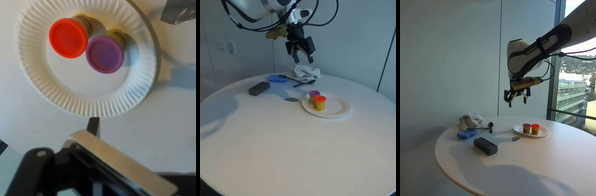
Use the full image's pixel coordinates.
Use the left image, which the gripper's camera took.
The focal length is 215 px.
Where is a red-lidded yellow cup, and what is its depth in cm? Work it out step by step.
Pixel: (69, 37)
Endpoints: (48, 35), (87, 41)
Apparent span = sqrt((87 - 48)**2 + (41 - 35)**2) = 39 px
Actual span ~ 5.1 cm
Depth = focal length * actual span / apparent span = 215 * 5.1 / 39 = 28.1 cm
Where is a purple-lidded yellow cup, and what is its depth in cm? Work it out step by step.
Pixel: (106, 53)
Endpoints: (87, 46), (124, 54)
Apparent span = sqrt((124 - 87)**2 + (54 - 46)**2) = 38 px
Actual span ~ 4.8 cm
Depth = focal length * actual span / apparent span = 215 * 4.8 / 38 = 27.2 cm
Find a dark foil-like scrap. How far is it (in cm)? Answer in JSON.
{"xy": [188, 6], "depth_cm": 27.1}
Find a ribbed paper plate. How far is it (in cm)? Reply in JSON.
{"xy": [93, 108], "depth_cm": 39.1}
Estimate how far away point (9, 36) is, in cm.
35.2
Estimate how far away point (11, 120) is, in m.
0.48
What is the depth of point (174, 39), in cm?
29.9
